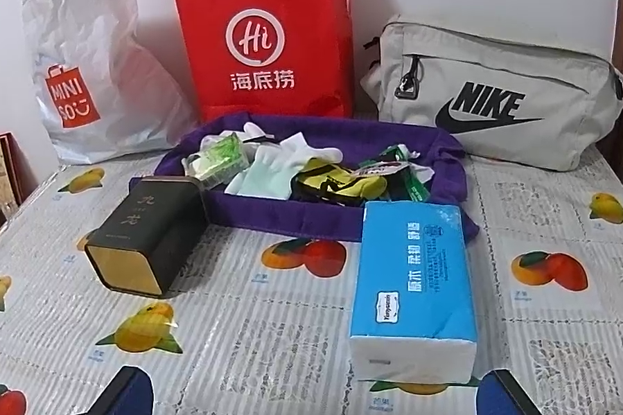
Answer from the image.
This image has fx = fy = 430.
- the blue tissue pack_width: 8.4 cm
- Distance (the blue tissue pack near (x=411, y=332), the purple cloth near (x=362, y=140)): 36.3 cm
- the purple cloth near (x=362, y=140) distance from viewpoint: 57.3 cm
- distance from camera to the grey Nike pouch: 48.4 cm
